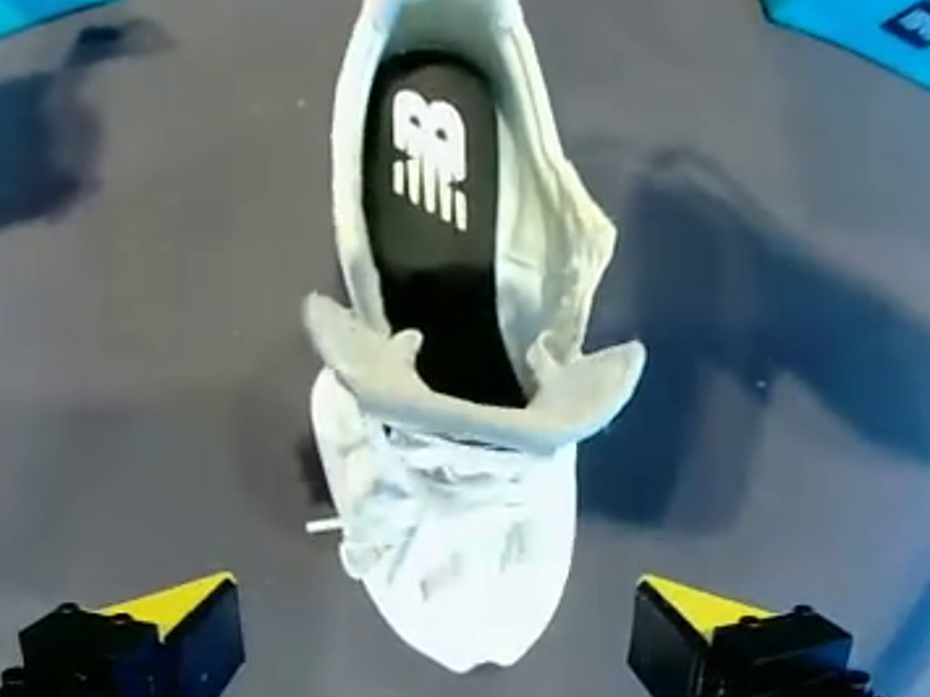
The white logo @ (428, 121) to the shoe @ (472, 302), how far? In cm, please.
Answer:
7.9 centimeters
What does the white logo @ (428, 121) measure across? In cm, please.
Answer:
2.8 centimeters
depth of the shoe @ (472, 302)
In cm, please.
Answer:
22.5 centimeters
